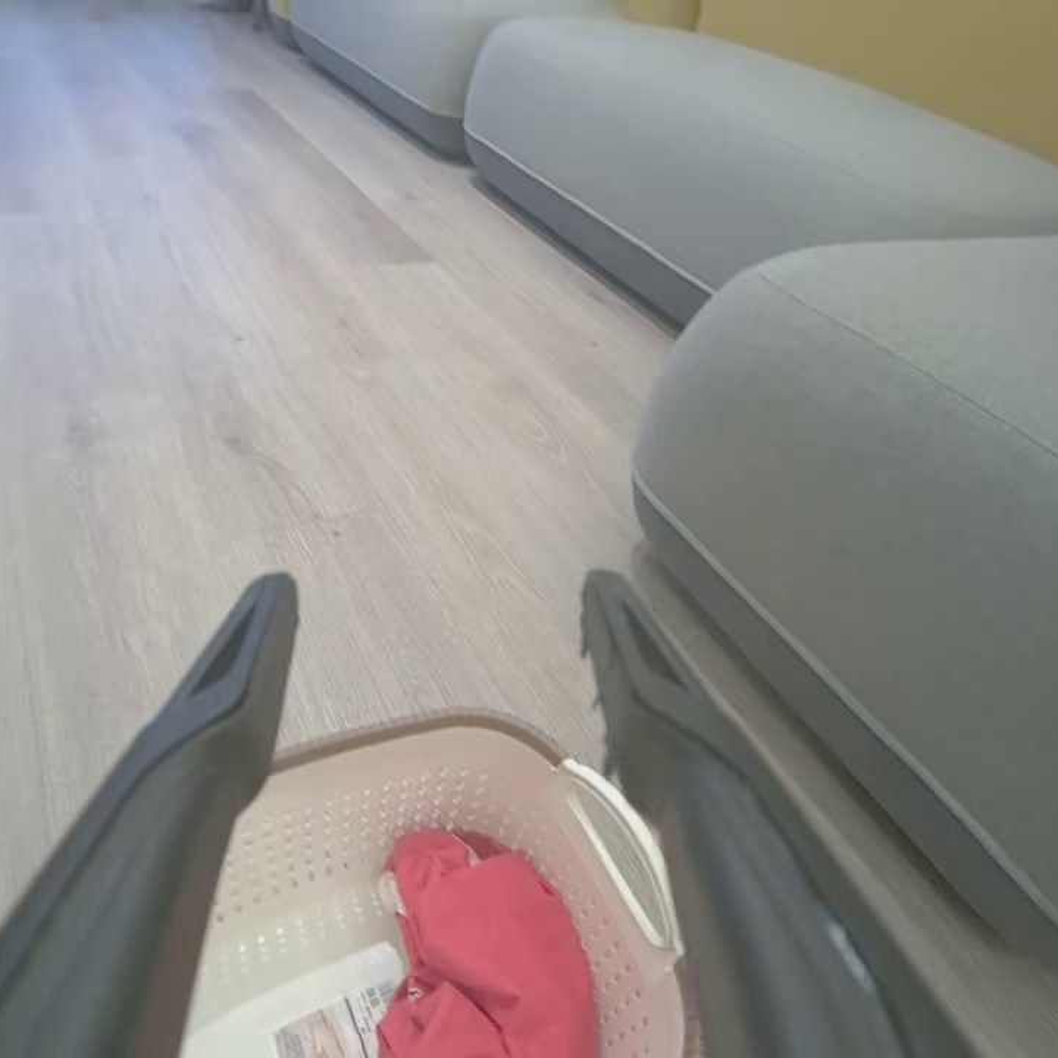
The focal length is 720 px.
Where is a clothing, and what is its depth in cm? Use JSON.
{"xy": [494, 1001], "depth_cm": 38.5}
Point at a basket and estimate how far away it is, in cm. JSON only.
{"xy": [460, 776], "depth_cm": 47.3}
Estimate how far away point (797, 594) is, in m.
0.568
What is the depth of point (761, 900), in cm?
6.0
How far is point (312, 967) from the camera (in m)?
0.455
